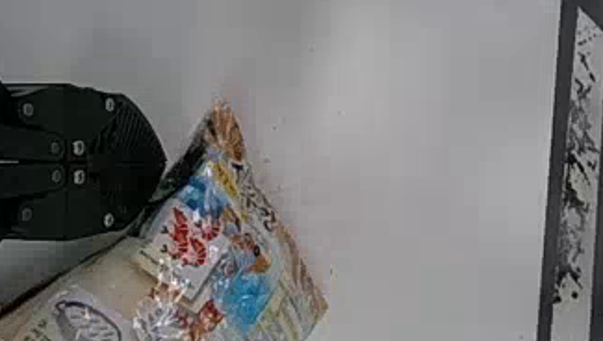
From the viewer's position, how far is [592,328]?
7.382 ft

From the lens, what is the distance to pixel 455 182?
403 mm

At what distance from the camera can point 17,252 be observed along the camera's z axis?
0.200 m

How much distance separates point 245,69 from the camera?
0.281m

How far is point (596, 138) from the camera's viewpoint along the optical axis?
2.376 m

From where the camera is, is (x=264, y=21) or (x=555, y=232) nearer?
(x=264, y=21)

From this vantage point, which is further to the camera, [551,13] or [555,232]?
[555,232]

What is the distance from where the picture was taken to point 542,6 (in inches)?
20.36

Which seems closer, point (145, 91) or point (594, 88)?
point (145, 91)

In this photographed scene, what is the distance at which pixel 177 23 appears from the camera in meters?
0.255

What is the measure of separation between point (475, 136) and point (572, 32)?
7.798 ft

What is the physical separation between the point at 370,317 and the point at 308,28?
23.8 centimetres

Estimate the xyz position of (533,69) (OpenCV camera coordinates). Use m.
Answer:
(0.281, -0.123, 0.495)

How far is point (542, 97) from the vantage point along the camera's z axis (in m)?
0.504

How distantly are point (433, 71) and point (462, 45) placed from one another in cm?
6.0

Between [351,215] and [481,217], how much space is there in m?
0.173

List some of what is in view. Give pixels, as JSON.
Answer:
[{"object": "snack bag", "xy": [232, 264]}]

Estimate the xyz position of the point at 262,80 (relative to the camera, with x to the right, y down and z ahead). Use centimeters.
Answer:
(-2.8, -6.5, 28.9)
